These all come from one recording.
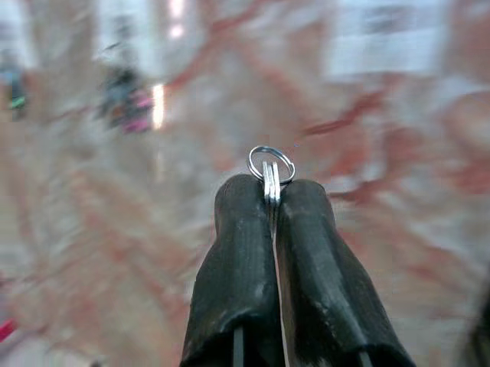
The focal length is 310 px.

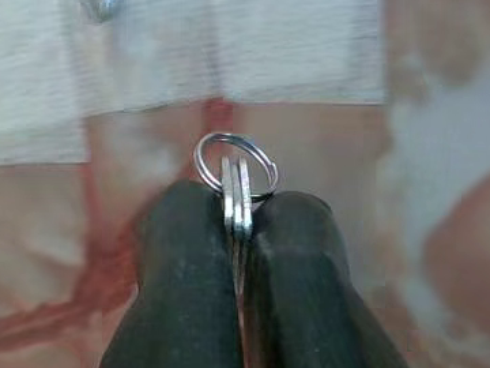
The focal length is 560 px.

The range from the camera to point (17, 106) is 11 cm.
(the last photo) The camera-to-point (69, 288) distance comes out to 13 cm.
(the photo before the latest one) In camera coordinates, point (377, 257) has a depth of 38 cm.
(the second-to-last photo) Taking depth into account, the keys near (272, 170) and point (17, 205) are 66 cm apart.
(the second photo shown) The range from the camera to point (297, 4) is 10 cm.
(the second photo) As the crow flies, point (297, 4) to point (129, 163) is 5 cm.
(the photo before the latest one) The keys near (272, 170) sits 11 cm from the camera.
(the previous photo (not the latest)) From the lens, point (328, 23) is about 31 cm away.
